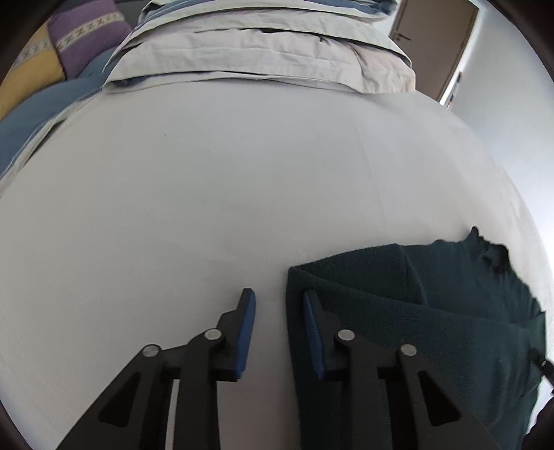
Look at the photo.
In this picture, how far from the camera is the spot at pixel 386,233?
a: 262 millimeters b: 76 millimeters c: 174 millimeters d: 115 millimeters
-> c: 174 millimeters
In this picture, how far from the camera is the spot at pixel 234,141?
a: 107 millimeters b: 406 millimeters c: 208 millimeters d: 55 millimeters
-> c: 208 millimeters
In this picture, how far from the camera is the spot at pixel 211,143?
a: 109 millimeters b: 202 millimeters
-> b: 202 millimeters
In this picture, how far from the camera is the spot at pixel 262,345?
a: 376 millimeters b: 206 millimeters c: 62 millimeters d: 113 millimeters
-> d: 113 millimeters
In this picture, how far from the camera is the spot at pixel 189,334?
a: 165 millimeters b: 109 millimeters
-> b: 109 millimeters
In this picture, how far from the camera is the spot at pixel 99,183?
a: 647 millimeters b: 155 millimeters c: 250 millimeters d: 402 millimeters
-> b: 155 millimeters
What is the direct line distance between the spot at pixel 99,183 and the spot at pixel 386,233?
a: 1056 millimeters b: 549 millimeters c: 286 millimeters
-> c: 286 millimeters
